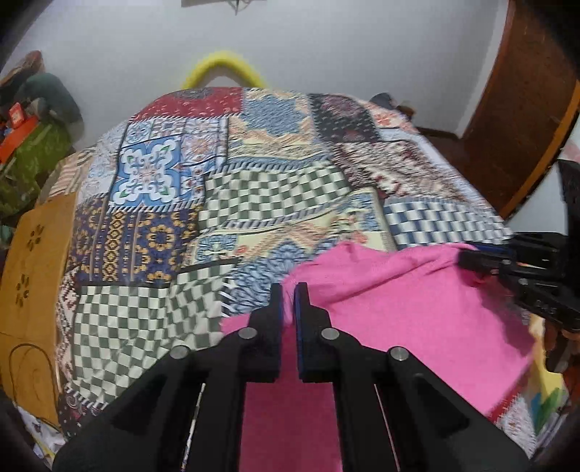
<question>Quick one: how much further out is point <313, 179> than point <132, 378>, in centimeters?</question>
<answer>~15.4 centimeters</answer>
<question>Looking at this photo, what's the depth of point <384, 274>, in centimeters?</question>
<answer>~15.8 centimeters</answer>
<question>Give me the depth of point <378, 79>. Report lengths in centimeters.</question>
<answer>~113.0 centimeters</answer>
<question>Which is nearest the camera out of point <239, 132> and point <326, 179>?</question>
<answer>Point <326, 179></answer>
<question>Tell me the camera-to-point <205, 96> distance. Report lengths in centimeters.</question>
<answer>~41.1 centimeters</answer>
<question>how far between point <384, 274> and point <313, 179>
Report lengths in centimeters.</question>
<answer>~18.6 centimeters</answer>
